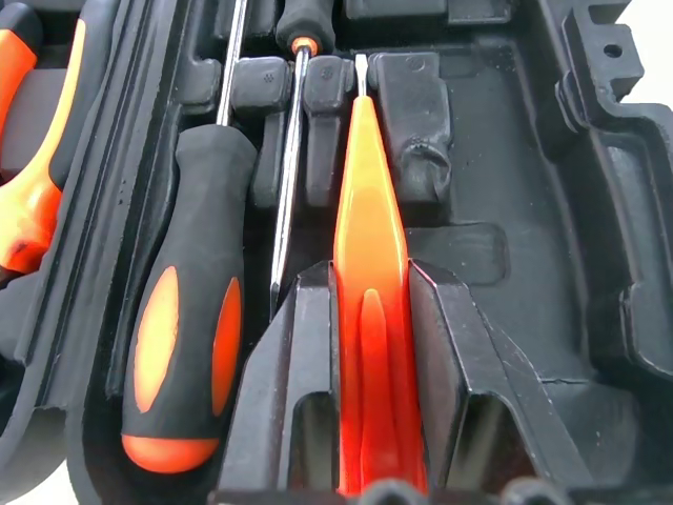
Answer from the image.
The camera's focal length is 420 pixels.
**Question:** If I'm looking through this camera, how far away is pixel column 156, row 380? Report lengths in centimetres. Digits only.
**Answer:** 9.1

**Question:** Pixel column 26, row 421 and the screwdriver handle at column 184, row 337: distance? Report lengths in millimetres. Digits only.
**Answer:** 40

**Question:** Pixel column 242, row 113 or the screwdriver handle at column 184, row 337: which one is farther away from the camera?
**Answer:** pixel column 242, row 113

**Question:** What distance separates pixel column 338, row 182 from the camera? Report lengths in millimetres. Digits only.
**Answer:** 116

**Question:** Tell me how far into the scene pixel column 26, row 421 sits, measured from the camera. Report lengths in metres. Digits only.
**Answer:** 0.092

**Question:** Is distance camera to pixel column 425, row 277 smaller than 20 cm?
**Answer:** yes

